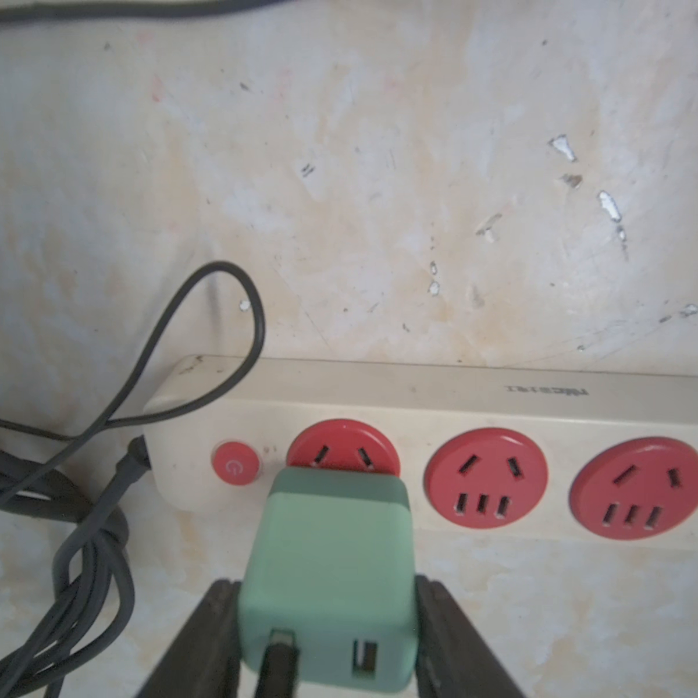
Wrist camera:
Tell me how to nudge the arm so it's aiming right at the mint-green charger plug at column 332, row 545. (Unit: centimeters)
Right: 0.4 cm and up: 1.3 cm
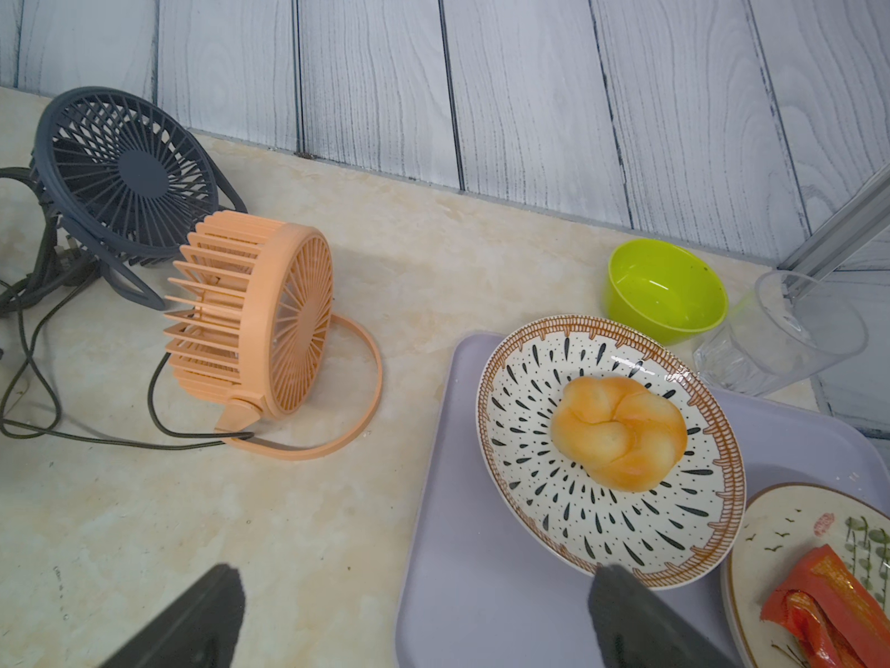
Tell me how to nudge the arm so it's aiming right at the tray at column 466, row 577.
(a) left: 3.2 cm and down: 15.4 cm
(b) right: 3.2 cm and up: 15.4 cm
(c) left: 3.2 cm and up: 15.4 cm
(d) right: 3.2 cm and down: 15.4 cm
(d) right: 3.2 cm and down: 15.4 cm
